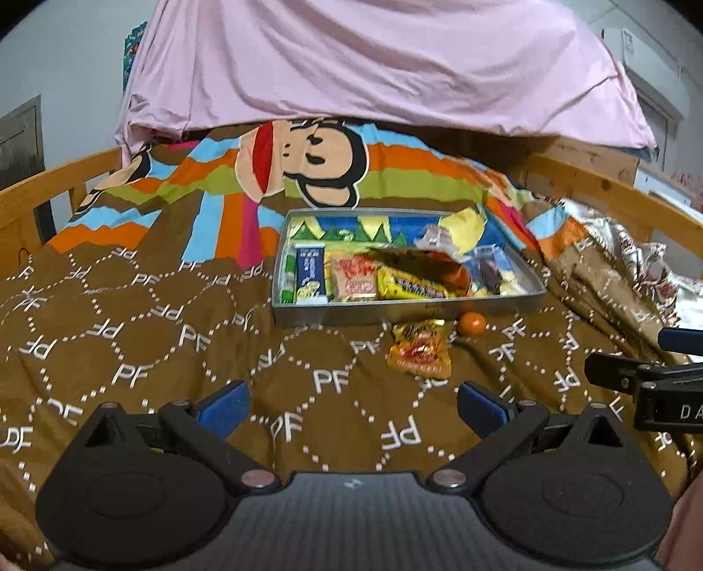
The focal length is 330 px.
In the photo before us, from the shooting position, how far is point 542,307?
15.18 inches

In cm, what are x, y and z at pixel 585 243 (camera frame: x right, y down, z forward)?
(40.2, -10.8, 45.5)

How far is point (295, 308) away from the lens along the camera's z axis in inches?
13.61

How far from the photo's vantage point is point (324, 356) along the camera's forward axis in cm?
29.5

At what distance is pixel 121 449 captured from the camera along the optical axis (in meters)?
0.06

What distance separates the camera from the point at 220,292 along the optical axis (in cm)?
33.7

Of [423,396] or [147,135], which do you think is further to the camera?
[147,135]

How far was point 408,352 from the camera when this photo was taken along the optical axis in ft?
1.05

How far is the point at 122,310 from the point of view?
0.27m

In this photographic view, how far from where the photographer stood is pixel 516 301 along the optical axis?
37.3cm

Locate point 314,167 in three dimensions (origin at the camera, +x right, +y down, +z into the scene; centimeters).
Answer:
(-8.1, -27.6, 61.1)

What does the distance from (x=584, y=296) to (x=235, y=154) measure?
0.68 m

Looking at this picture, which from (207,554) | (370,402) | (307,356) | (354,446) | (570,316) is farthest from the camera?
(570,316)

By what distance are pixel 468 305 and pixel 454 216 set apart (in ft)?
0.83

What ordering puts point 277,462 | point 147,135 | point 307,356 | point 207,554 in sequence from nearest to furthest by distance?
point 207,554 → point 277,462 → point 307,356 → point 147,135

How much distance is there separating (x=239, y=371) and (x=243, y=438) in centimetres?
6.8

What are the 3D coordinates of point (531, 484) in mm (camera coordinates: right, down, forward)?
(35, 36, 51)

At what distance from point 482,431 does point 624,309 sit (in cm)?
37.1

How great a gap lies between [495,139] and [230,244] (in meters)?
0.86

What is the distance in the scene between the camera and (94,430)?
0.07 metres

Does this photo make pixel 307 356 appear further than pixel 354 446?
Yes

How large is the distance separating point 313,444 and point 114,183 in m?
0.68

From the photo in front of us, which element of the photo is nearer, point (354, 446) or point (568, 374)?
point (354, 446)
